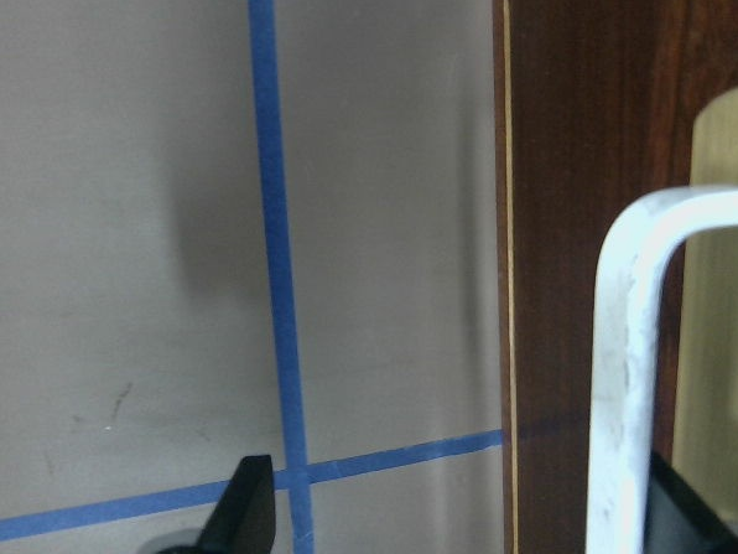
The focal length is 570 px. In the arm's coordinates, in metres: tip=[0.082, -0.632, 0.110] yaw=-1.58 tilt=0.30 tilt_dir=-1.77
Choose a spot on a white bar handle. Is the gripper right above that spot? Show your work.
White bar handle: at (625, 368)
Spot straight below the gripper: (355, 343)
Gap right in the picture ≈ 0.030 m
Gap up in the picture ≈ 0.036 m (measured in the arm's xy plane; from this camera angle, the point appears below the landing spot)
Picture right, in the arm's axes = (cos(yaw), sin(yaw)) = (cos(-1.58), sin(-1.58)) = (-0.009, -1.000)
Picture up, in the arm's axes = (-sin(yaw), cos(yaw)) = (1.000, -0.009)
Move = gap right × picture right + gap up × picture up = 0.030 × (-0.009, -1.000) + 0.036 × (1.000, -0.009) = (0.036, -0.030) m
Goal = tip + move = (0.082, -0.632) + (0.036, -0.030) = (0.118, -0.662) m
Distance to move = √(0.036² + (-0.030)²) = 0.047 m
Lined up (within 0.02 m)? 0.047 ≥ 0.02, so no
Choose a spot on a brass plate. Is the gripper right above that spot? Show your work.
Brass plate: at (729, 330)
Spot straight below the gripper: (355, 343)
Gap right in the picture ≈ 0.061 m
Gap up in the picture ≈ 0.042 m
Picture right, in the arm's axes = (cos(yaw), sin(yaw)) = (cos(-1.58), sin(-1.58)) = (-0.009, -1.000)
Picture up, in the arm's axes = (-sin(yaw), cos(yaw)) = (1.000, -0.009)
Move = gap right × picture right + gap up × picture up = 0.061 × (-0.009, -1.000) + 0.042 × (1.000, -0.009) = (0.041, -0.061) m
Goal = tip + move = (0.082, -0.632) + (0.041, -0.061) = (0.123, -0.693) m
Distance to move = √(0.041² + (-0.061)²) = 0.073 m
Lined up (within 0.02 m)? 0.073 ≥ 0.02, so no
